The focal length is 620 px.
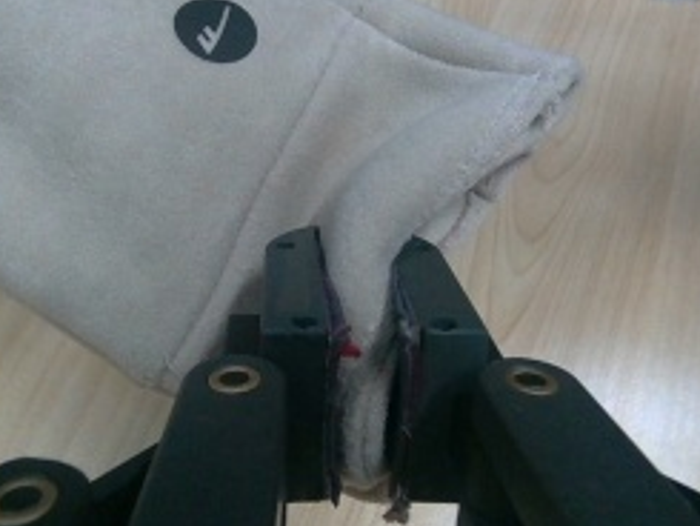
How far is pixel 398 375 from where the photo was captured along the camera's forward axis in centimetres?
8.7

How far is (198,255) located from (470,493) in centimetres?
7.5

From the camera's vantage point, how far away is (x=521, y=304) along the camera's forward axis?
0.751ft

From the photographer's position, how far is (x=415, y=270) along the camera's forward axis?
3.81 inches

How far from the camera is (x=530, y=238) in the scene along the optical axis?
0.242 metres

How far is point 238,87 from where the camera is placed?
0.461 feet

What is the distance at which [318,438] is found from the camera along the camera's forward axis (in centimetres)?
8.1

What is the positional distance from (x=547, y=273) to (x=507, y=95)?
12.1cm

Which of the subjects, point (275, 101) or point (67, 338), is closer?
point (275, 101)

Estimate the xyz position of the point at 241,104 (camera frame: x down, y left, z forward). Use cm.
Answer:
(-3.6, 2.5, 13.9)

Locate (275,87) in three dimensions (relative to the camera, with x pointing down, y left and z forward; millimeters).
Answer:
(-40, 17, 141)

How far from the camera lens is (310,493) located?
0.269ft

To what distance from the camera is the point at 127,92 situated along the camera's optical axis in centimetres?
13.2

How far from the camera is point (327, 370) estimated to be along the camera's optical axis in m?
0.080

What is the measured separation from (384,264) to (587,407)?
0.039 meters

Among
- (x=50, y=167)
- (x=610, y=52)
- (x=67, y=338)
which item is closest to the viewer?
(x=50, y=167)

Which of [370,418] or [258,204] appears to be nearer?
[370,418]

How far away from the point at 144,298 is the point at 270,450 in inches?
3.01

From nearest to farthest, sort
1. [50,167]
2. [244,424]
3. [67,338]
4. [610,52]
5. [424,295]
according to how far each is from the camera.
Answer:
[244,424]
[424,295]
[50,167]
[67,338]
[610,52]

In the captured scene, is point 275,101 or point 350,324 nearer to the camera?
point 350,324

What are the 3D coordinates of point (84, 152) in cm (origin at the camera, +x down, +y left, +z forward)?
(-2.3, 5.6, 12.6)

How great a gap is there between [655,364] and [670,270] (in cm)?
3.9

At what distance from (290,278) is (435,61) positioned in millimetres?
73
